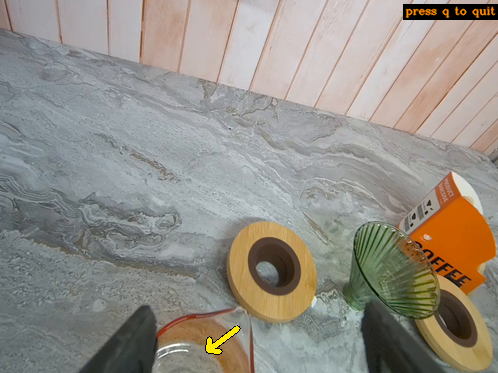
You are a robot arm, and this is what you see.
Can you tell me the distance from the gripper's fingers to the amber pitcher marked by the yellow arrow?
about 7.9 inches
